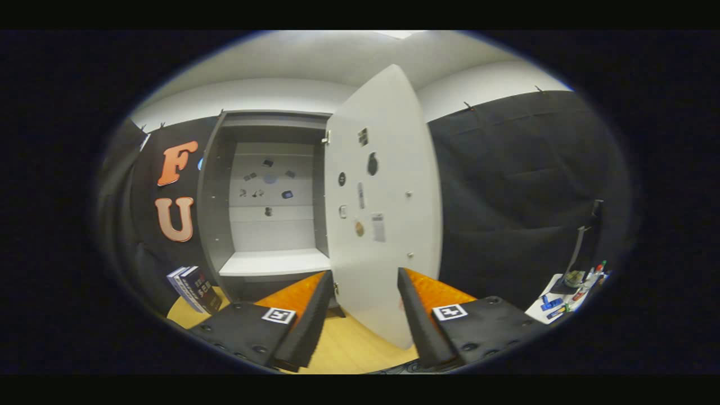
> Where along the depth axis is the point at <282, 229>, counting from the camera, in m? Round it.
about 0.74 m
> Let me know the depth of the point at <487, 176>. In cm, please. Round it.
about 91 cm
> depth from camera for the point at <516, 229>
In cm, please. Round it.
about 76 cm
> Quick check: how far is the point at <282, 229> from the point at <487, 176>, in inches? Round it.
about 46 in
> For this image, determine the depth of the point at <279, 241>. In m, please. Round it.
about 0.73 m
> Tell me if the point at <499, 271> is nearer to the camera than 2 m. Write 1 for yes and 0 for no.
1
